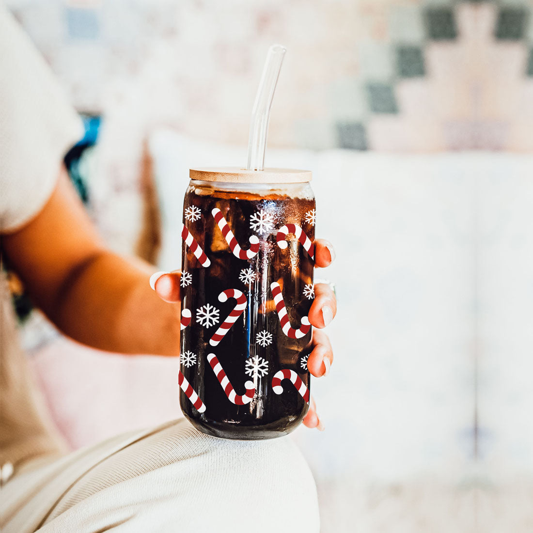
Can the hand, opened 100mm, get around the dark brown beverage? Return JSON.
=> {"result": true}
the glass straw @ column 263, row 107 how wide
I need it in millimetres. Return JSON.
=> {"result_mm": 9}
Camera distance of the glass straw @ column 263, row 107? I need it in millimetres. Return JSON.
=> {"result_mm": 492}
